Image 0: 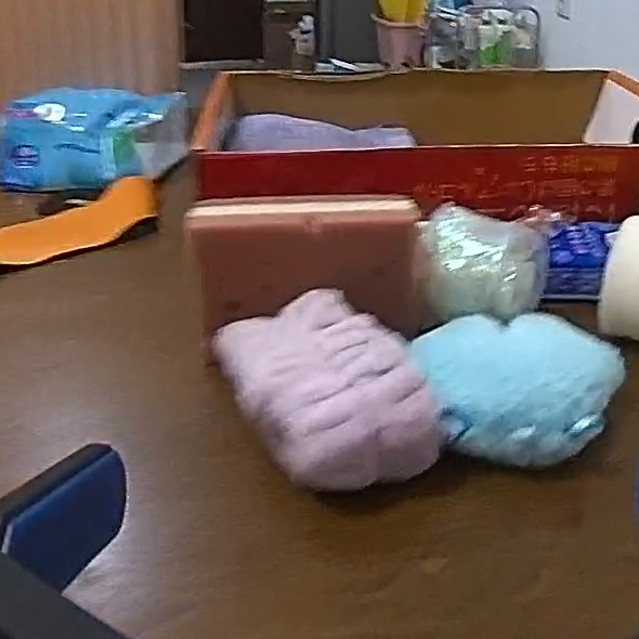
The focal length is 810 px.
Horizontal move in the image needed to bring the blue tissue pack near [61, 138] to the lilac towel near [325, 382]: right.
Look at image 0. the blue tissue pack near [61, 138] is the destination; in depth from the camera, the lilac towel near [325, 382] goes farther
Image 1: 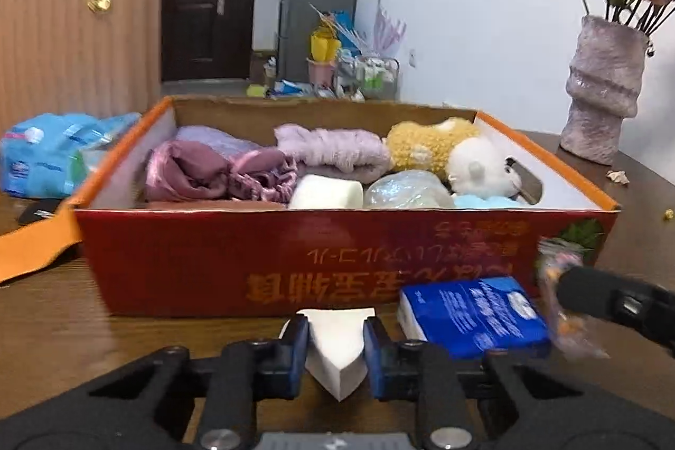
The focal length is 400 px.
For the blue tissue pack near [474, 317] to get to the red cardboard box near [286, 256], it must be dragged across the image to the left.
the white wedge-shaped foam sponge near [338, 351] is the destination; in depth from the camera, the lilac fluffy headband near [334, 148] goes closer
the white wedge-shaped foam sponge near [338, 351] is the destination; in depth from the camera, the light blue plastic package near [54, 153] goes closer
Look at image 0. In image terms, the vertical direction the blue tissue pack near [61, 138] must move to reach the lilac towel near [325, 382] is down.
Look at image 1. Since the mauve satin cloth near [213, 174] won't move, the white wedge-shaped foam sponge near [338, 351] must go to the left in the image to meet it.
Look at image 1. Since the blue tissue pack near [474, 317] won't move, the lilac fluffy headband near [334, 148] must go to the right in the image to meet it.
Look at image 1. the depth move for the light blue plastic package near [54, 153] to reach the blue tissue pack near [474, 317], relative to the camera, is closer
